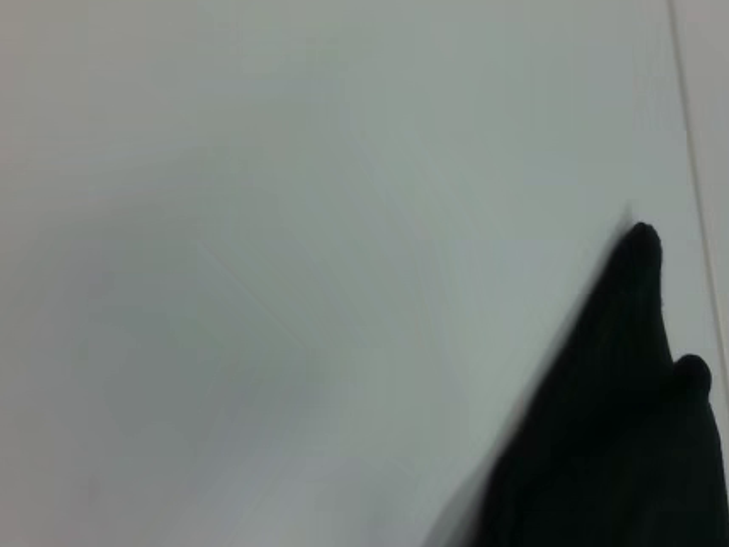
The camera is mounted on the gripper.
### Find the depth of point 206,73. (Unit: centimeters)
~15.6 centimeters

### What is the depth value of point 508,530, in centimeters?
~23.7 centimeters

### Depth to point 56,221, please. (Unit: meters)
~0.131 meters

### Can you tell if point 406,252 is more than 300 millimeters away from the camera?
No

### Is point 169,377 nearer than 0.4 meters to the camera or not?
Yes

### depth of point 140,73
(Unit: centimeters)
~14.4 centimeters

